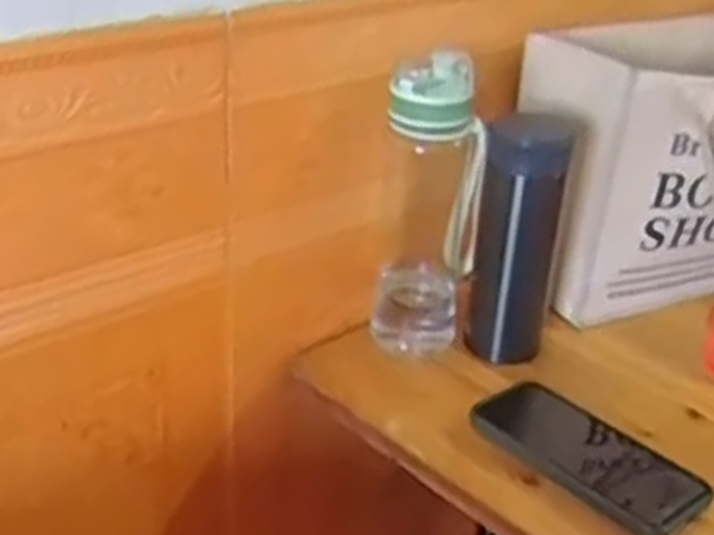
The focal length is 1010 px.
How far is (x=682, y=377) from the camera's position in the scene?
80.8 cm

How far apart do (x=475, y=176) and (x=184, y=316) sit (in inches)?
9.54

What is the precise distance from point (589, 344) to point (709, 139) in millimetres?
194

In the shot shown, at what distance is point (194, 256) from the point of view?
72.7 cm

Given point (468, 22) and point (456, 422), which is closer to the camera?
point (456, 422)

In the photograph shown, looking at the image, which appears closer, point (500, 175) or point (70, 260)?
point (70, 260)

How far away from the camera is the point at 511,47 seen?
907 mm

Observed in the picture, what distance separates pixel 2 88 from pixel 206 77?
139 mm

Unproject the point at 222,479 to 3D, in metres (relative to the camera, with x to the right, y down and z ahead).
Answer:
(-0.110, 0.173, 0.823)

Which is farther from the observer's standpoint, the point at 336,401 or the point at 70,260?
the point at 336,401

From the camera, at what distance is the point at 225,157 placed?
2.318 feet

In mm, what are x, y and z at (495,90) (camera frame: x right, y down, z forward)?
(126, -160, 926)

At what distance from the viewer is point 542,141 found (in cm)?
73.5

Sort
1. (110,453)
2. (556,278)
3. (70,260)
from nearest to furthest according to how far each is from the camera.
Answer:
(70,260) < (110,453) < (556,278)

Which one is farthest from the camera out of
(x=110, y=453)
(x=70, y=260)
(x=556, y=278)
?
(x=556, y=278)

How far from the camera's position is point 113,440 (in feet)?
2.356

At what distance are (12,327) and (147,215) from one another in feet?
0.378

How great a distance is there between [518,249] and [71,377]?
346 mm

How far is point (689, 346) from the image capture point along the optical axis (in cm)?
85.7

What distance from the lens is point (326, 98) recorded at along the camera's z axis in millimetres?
741

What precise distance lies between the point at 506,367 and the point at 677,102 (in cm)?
24.7

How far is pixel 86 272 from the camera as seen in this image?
66.5 centimetres

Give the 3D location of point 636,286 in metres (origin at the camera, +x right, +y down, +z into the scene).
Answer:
(0.247, 0.017, 0.892)
